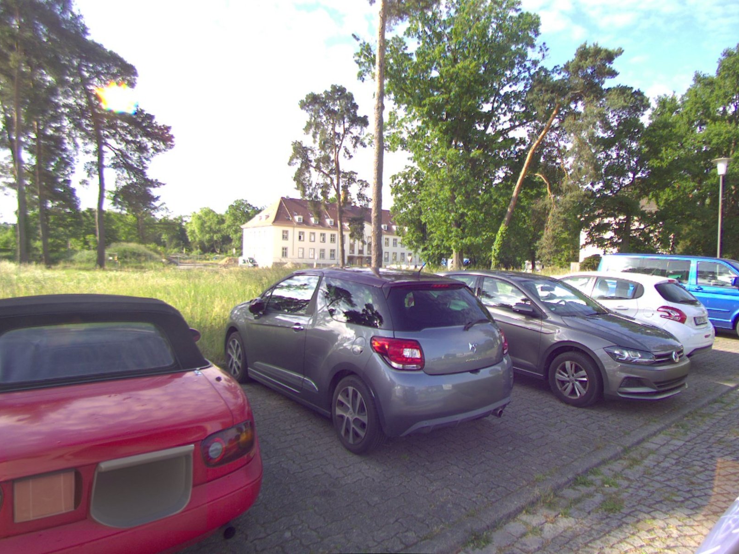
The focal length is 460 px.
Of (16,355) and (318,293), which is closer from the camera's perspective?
(16,355)

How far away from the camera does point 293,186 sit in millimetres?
53169

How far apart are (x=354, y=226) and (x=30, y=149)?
32408 millimetres

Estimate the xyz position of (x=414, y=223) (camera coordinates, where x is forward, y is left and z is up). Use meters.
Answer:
(70.37, -7.09, 7.89)

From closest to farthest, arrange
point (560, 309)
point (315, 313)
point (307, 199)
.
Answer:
point (315, 313), point (560, 309), point (307, 199)

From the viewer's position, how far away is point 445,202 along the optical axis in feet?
144

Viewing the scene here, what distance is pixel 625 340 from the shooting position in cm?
491

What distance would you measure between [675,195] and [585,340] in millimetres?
60567

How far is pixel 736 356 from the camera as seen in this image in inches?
328

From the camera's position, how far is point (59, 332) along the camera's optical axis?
10.3ft

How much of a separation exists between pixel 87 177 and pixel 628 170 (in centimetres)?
5106

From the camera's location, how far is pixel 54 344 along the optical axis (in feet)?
11.2

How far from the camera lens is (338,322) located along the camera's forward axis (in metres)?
4.06

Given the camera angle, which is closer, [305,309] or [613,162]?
[305,309]

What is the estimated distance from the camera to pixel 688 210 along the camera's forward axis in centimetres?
4324

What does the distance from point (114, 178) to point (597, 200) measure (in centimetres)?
4663

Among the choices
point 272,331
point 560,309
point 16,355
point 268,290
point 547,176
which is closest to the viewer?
point 16,355

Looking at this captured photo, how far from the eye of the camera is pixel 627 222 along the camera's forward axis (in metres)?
49.6

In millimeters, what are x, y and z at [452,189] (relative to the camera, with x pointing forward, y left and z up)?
(43896, -8014, 8089)

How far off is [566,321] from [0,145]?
151 feet

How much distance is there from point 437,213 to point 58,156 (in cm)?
3476

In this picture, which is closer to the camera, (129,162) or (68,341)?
(68,341)

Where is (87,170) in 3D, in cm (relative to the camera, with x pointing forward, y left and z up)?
(3772, 2272, 830)
